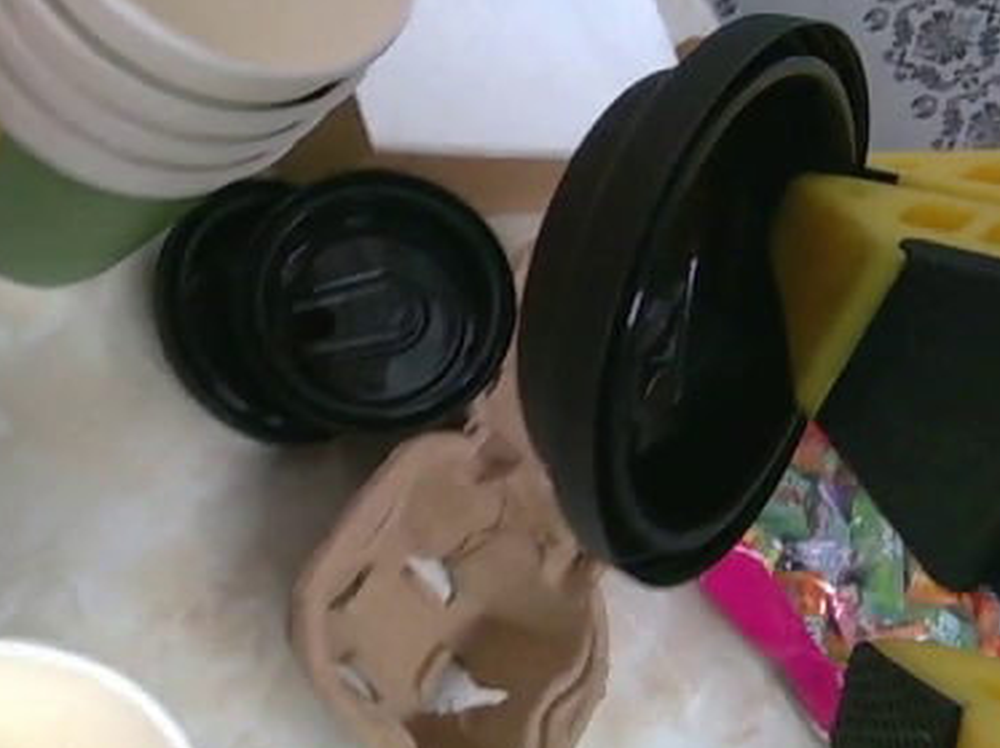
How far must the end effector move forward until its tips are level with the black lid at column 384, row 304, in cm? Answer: 24.9
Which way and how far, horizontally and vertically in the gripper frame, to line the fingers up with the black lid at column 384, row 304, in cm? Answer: left: 0.2 / down: 8.5
